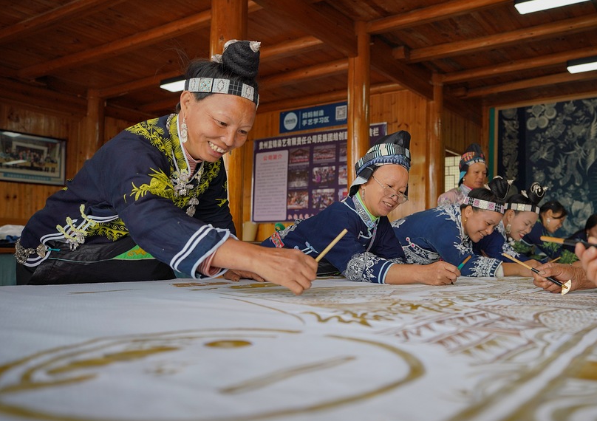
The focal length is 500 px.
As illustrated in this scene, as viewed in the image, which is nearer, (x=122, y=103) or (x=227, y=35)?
(x=227, y=35)

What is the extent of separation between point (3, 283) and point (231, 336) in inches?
166

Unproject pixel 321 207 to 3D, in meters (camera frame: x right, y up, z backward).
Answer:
(0.36, 0.05, -7.91)

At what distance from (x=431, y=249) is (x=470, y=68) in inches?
185

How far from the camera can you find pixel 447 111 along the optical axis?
745cm

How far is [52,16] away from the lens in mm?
5448

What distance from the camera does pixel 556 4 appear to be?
4465mm

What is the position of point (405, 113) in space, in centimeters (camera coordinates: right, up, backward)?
(157, 143, -727)

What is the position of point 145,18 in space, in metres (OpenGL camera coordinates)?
(-1.74, 2.18, -5.66)

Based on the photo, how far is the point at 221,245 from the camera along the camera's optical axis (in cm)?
125

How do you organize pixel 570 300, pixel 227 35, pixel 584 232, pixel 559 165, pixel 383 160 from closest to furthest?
pixel 570 300 < pixel 383 160 < pixel 227 35 < pixel 584 232 < pixel 559 165

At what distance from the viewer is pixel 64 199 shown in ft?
5.62

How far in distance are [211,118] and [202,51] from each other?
18.0 feet

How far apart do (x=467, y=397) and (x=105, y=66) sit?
772 cm

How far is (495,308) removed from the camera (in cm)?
119

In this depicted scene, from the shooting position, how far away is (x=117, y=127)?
9085 mm

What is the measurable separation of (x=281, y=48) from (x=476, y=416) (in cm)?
596

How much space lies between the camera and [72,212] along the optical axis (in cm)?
171

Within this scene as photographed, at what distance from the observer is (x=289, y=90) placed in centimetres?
794

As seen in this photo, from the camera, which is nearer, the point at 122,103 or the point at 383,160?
the point at 383,160

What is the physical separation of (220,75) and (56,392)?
1289 mm

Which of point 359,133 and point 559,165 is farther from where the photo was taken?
point 559,165

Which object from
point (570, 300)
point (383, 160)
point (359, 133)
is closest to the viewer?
point (570, 300)
